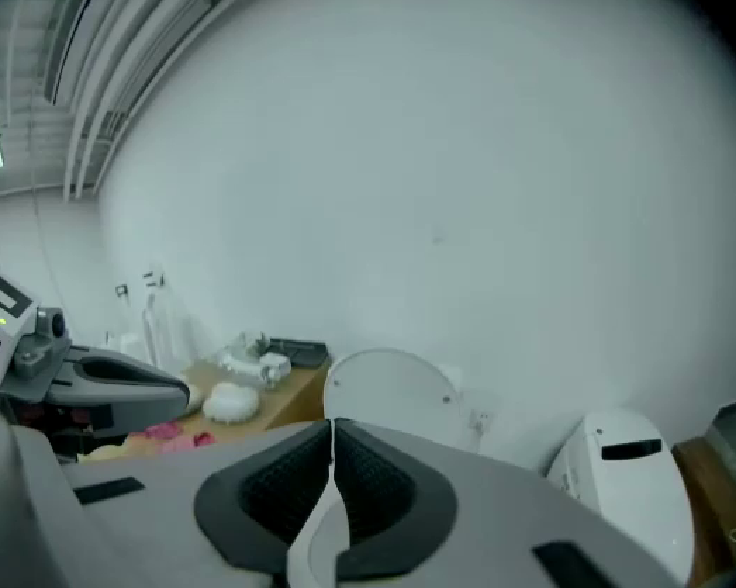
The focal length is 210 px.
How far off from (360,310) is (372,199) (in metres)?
0.368

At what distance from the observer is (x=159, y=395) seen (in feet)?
0.339

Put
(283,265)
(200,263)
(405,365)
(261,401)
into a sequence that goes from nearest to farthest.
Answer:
(405,365)
(261,401)
(283,265)
(200,263)

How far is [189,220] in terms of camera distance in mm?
896

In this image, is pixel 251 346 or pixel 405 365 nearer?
pixel 405 365

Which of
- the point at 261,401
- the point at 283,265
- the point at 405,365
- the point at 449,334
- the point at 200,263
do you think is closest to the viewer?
the point at 405,365

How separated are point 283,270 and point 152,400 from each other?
2.425ft

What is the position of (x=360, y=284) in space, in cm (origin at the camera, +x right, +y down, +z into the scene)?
(-2.3, -3.1, 71.9)

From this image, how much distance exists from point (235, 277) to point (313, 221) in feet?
1.618

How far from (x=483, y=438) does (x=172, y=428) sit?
1083mm

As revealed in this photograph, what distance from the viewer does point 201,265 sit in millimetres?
937

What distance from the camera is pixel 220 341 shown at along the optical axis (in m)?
1.029

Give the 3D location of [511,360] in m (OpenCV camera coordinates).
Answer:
(0.475, 0.208, 0.624)

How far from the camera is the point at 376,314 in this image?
2.375 feet

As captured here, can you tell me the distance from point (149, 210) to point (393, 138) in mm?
1684

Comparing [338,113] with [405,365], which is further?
[338,113]

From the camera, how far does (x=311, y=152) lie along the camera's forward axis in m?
0.653

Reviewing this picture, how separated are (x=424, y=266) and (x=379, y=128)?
17.78 inches

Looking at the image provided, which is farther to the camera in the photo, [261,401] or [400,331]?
[400,331]

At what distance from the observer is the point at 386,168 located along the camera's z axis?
60.8 cm

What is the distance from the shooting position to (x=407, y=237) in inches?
25.29

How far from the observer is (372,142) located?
59.8 centimetres

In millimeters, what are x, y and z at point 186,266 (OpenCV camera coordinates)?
(-1062, -185, 986)
